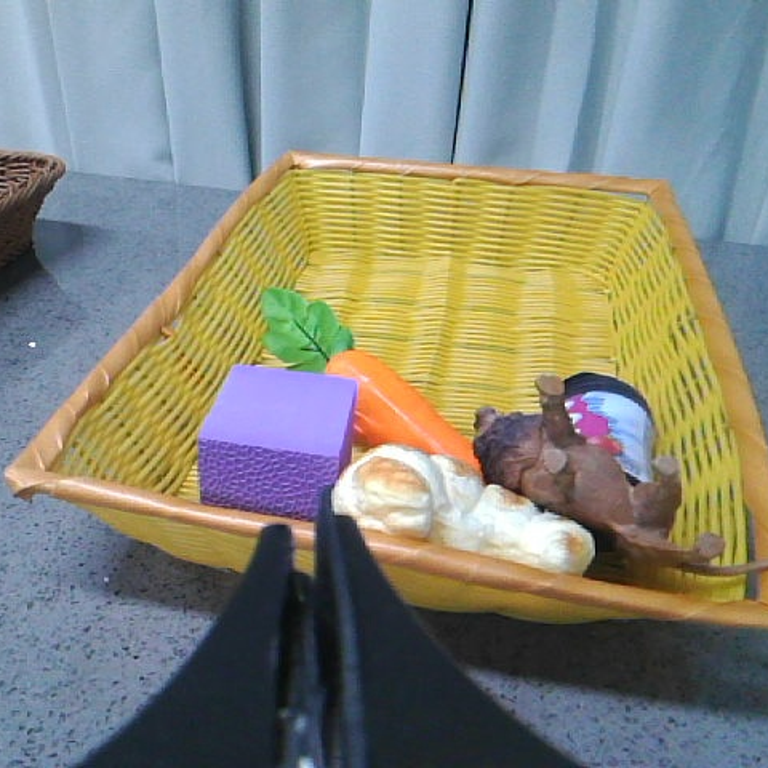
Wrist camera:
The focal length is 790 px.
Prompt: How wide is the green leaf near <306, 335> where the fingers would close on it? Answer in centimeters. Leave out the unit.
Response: 5.2

